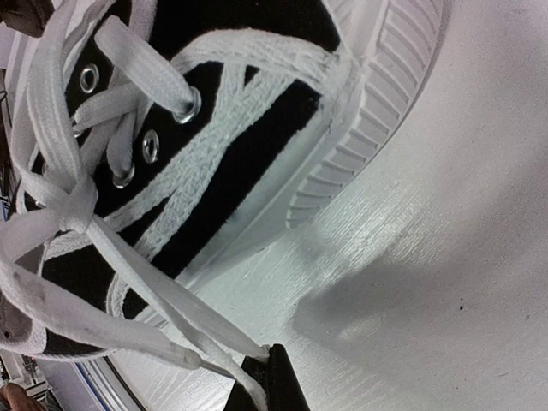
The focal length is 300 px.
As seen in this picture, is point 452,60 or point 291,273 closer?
point 452,60

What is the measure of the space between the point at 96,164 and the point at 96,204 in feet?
0.037

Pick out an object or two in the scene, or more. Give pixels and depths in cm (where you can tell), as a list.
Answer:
- shoe (241, 154): 6.0 cm
- white lace (172, 300)

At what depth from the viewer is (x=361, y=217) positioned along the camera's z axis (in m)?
0.086

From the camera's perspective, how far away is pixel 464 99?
2.56 inches

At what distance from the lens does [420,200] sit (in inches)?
3.00

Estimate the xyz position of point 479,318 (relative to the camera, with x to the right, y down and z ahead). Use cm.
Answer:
(6.4, 3.4, 6.9)

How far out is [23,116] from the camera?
2.31 inches

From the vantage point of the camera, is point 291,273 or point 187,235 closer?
point 187,235

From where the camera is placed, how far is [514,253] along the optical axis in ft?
0.205

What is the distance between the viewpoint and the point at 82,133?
73 mm

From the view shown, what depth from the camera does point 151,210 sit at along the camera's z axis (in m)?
0.069

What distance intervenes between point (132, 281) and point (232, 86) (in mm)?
51

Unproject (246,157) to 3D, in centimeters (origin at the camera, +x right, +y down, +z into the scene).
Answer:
(-0.5, -1.0, 6.0)

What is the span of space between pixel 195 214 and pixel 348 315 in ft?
0.202

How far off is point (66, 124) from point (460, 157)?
0.104 meters

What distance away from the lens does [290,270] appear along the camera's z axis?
10.2cm
